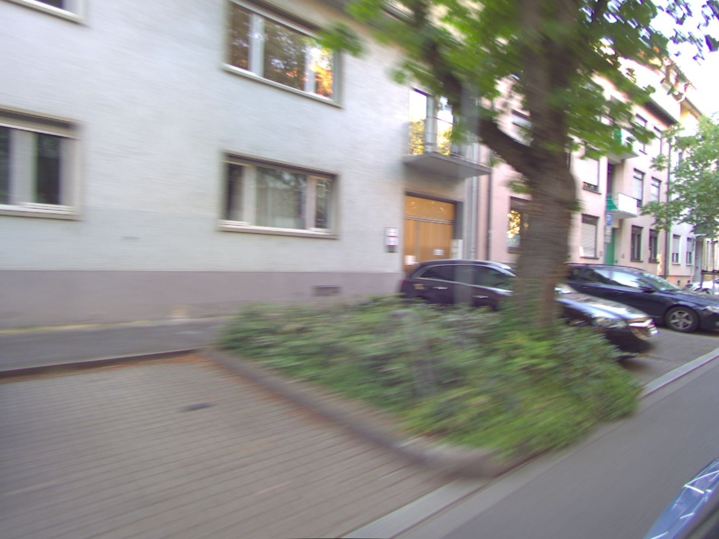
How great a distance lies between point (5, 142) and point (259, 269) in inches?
291

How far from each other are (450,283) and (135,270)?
575cm

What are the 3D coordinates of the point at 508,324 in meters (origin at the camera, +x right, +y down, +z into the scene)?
(1.60, 0.58, 4.90)

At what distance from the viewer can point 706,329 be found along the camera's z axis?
37.8 feet

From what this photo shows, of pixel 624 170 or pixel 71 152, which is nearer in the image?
pixel 71 152

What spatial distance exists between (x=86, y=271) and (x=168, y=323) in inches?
61.3

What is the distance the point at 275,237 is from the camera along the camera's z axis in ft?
31.8

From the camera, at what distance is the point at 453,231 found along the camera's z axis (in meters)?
14.6

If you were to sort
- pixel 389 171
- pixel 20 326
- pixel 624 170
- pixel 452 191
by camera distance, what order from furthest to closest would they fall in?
pixel 624 170 → pixel 452 191 → pixel 389 171 → pixel 20 326

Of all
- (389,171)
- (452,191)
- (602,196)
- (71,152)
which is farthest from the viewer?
(602,196)

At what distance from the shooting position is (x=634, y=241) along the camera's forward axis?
24.8 meters

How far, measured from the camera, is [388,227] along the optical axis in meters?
12.0

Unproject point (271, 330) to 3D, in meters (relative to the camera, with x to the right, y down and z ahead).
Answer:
(-1.18, 0.78, 5.95)

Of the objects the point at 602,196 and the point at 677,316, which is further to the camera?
the point at 602,196

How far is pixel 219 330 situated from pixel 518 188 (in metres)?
4.50

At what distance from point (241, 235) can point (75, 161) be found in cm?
317

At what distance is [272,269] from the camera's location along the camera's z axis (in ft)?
31.5

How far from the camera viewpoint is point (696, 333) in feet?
35.8

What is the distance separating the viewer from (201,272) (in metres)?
8.51

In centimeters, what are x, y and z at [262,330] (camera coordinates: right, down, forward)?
(-132, 80, 601)

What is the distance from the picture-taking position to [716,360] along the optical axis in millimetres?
7726

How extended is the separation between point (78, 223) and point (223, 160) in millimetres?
2942

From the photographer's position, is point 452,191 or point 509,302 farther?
point 452,191
